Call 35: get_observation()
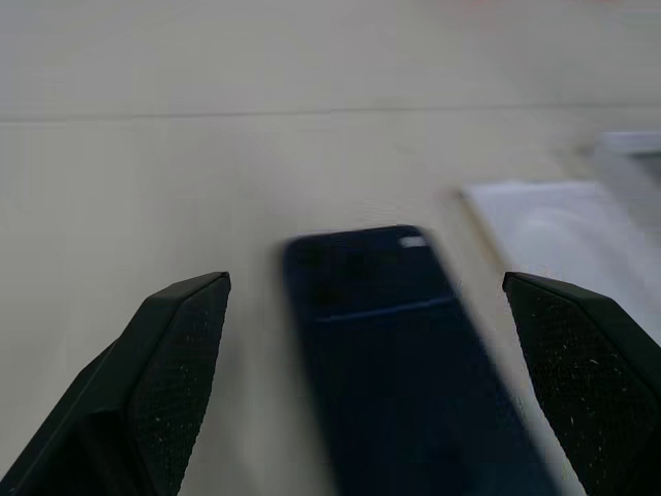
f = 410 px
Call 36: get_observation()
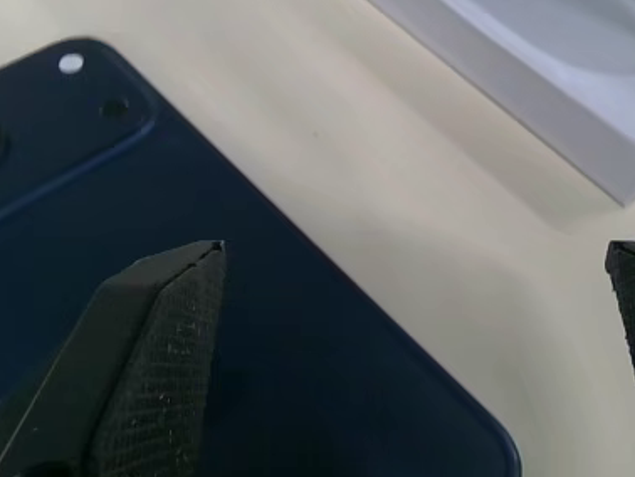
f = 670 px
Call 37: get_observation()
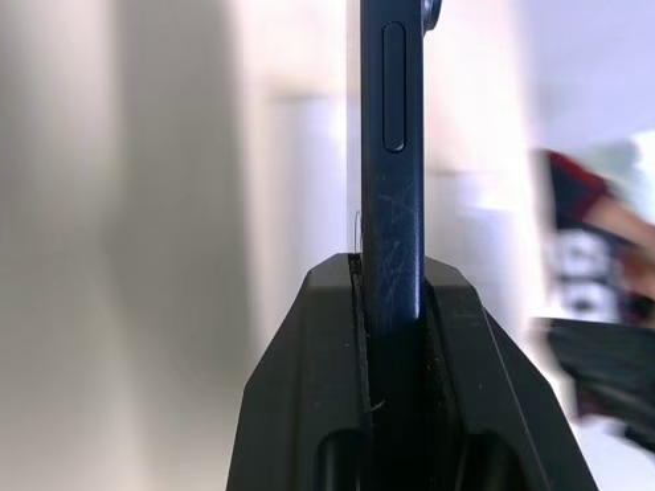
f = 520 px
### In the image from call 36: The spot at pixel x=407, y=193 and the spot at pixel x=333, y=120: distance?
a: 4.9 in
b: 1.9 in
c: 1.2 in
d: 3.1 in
c

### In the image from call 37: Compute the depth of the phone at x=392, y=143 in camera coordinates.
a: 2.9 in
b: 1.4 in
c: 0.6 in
a

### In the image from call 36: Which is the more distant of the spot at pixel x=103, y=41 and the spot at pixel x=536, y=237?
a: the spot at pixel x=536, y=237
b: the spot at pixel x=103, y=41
b

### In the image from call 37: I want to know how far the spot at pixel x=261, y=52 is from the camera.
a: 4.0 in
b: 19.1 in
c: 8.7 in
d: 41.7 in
c

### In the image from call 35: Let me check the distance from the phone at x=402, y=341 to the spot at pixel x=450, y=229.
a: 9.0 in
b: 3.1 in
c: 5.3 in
b

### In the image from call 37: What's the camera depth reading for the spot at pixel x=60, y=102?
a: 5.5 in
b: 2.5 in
a

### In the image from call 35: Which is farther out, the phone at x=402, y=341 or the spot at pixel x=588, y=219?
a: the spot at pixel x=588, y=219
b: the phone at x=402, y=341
a

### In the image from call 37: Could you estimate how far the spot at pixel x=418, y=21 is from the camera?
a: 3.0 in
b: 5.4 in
a

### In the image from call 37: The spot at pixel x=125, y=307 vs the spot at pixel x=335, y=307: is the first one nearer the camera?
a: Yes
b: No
b

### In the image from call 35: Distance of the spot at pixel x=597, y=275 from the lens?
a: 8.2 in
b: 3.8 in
a

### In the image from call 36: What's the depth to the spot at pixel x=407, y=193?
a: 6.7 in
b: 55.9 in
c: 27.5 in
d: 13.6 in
a

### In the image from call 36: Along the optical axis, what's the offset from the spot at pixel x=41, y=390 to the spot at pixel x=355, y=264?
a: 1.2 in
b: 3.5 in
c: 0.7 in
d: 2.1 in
b

